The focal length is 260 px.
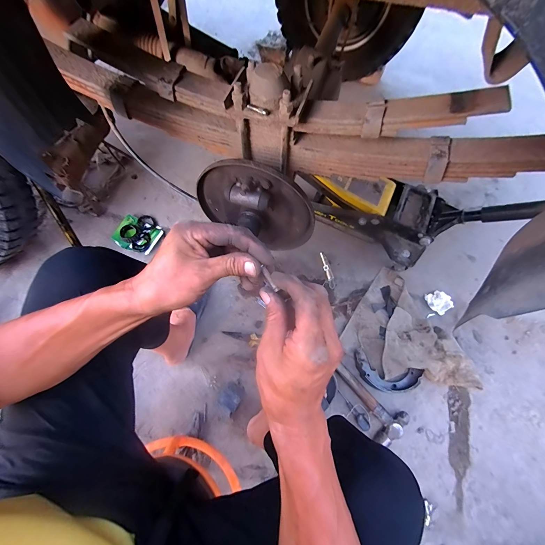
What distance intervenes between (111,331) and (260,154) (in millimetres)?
374

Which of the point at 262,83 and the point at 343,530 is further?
the point at 262,83

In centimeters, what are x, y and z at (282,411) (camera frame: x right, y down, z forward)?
(0.9, 12.4, 23.3)

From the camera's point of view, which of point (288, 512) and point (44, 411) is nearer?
point (288, 512)

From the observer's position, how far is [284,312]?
25.2cm

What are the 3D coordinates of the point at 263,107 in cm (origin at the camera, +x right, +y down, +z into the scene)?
(-1.3, -24.5, 38.8)

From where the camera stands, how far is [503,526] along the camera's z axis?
67.4 centimetres

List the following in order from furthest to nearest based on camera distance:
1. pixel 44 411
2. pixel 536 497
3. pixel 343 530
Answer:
pixel 536 497 > pixel 44 411 > pixel 343 530

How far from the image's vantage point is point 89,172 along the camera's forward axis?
100.0cm

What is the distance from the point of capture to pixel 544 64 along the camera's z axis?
13.7cm

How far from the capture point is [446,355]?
2.495 feet

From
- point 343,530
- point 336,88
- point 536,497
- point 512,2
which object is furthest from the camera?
point 536,497

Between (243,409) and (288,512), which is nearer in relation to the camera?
(288,512)

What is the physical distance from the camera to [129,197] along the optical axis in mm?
998

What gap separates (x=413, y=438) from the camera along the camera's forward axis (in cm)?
74.4

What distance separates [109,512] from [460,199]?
1.31 meters

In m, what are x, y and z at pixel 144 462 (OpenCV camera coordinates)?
(-0.225, 0.333, 0.457)

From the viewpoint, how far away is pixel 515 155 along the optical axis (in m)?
0.36

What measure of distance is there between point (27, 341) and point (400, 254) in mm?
878

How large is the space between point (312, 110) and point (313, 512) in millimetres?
488

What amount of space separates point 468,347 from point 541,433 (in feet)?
0.93

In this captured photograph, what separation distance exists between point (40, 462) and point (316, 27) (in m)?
1.52

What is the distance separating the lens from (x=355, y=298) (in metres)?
0.88
